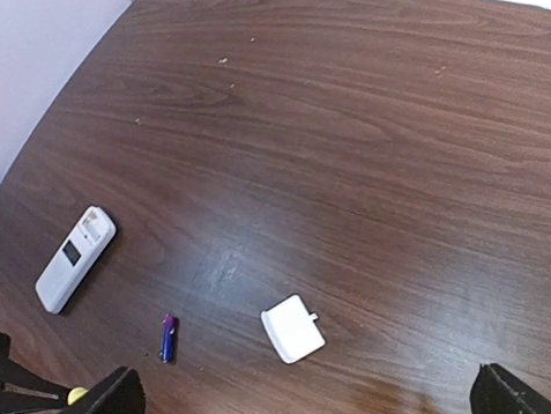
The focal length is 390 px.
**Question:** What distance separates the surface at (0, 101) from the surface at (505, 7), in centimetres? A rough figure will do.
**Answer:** approx 82 centimeters

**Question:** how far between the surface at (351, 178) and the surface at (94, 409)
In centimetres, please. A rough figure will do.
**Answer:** Best guess: 31 centimeters.

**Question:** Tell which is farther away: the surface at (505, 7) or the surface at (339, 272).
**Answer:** The more distant is the surface at (505, 7).

